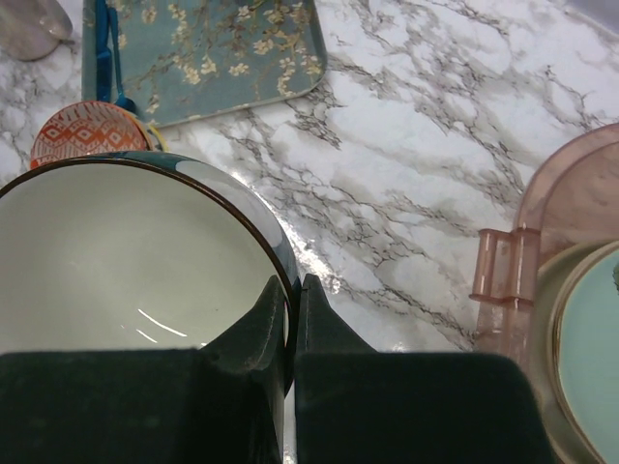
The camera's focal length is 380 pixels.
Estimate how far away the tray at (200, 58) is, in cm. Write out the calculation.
Real size ≈ 26.9 cm
Edges: (121, 63), (325, 63)
Apparent size = 325 - 121 = 204 px
Distance from the camera = focal length × real size / apparent size = 380 × 26.9 / 204 = 50.1 cm
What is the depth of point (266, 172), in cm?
43.0
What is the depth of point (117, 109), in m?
0.352
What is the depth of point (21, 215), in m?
0.127
